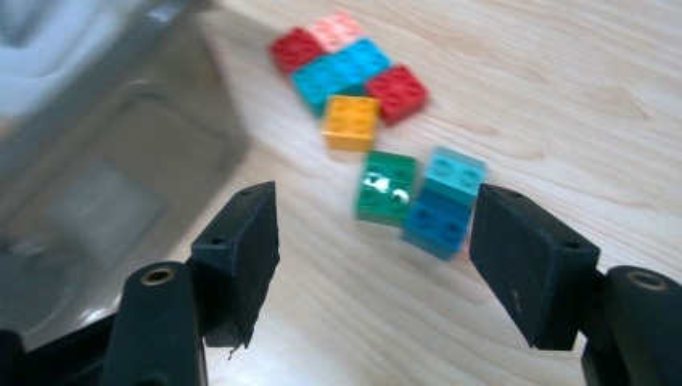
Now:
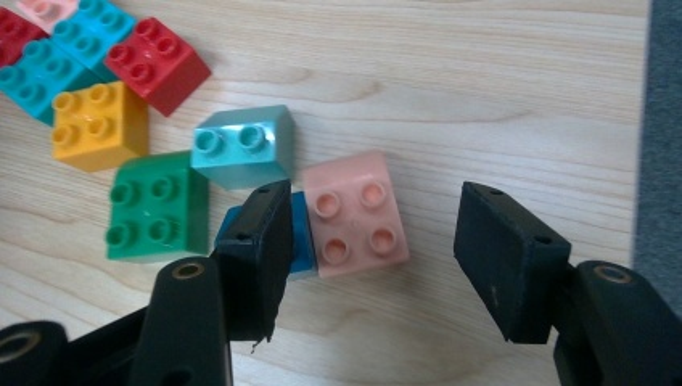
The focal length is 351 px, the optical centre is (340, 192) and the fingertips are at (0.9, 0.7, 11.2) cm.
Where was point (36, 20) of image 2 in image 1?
[324, 42]
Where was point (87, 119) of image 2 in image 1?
[353, 117]
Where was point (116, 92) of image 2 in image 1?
[374, 105]
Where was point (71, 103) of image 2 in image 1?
[343, 103]
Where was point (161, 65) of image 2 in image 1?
[407, 97]
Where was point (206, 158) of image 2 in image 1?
[435, 174]
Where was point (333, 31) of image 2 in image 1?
[516, 108]
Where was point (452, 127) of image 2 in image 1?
[590, 198]
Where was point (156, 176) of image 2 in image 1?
[396, 168]
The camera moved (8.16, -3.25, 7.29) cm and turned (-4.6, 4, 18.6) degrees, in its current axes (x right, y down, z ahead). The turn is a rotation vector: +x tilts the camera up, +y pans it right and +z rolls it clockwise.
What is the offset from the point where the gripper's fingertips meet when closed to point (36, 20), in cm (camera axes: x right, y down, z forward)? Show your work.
In image 1: (324, 42)
Lens distortion: small
With the camera's turn undone = (324, 42) rotated by (4.6, -4, -18.6) degrees = (245, 24)
Shift in x = 245 - 36 = 209 px
Pixels from centre = 245 - 340 = -95 px
Depth = (focal length · move right - pixels from centre · move ahead) / shift = (351 · 8.16 - (-95) · 7.29) / 209 = (2864.16 - (-692.55)) / 209 = 3556.71 / 209 = 17.0 cm
Right of the camera ≈ -14.9 cm
Down from the camera ≈ -8.4 cm
From the fingertips = (right, down, depth) - fingertips = (-14.9, -8.4, 17.0) - (0.9, 0.7, 11.2) = (-15.8, -9.1, 5.8) cm
Would closing now pinch that exact spot? no
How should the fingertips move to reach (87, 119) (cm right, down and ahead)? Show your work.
In image 1: (353, 117)
Lens distortion: small
With the camera's turn undone = (353, 117) rotated by (4.6, -4, -18.6) degrees = (299, 91)
Shift in x = 299 - 87 = 212 px
Pixels from centre = 299 - 340 = -41 px
Depth = (focal length · move right - pixels from centre · move ahead) / shift = (351 · 8.16 - (-41) · 7.29) / 212 = (2864.16 - (-298.89)) / 212 = 3163.05 / 212 = 14.9 cm
Right of the camera ≈ -10.9 cm
Down from the camera ≈ -3.1 cm
From the fingertips = (right, down, depth) - fingertips = (-10.9, -3.1, 14.9) - (0.9, 0.7, 11.2) = (-11.8, -3.8, 3.7) cm
Would closing now pinch that exact spot? no
